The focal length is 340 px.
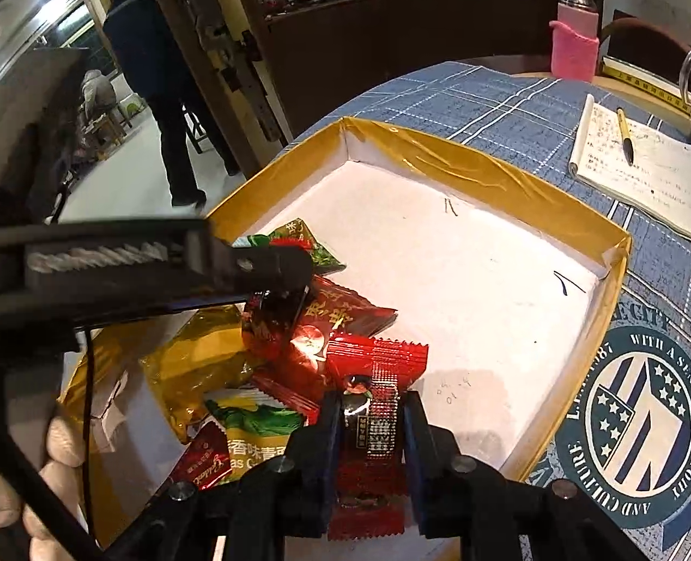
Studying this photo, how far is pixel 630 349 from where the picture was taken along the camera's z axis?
0.138 m

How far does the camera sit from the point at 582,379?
103mm

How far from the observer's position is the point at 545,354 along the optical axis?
14.7cm

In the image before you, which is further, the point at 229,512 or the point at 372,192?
the point at 372,192

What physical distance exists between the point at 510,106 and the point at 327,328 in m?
0.320

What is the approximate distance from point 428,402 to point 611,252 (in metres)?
0.136

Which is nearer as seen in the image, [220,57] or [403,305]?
[403,305]

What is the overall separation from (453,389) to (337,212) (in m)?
0.147

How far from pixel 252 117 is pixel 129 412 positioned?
47.83 inches

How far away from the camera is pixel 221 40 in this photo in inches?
34.33

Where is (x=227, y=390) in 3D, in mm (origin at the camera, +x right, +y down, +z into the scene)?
(-59, 53, 154)

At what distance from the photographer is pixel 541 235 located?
185 mm

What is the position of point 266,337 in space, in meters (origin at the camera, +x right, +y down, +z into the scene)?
(-0.037, 0.026, 0.154)

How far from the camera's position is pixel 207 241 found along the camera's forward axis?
8.3 centimetres

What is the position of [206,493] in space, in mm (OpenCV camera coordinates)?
(-37, 53, 69)

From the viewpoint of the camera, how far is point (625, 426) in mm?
116

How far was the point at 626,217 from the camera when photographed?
189mm

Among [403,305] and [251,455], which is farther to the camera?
[403,305]

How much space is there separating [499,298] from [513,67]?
1.680 ft

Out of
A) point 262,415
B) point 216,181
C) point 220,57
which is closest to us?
point 262,415

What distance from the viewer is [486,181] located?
19.6 cm

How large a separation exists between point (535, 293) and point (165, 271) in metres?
0.178

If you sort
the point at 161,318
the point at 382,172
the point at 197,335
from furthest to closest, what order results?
the point at 382,172 > the point at 161,318 > the point at 197,335
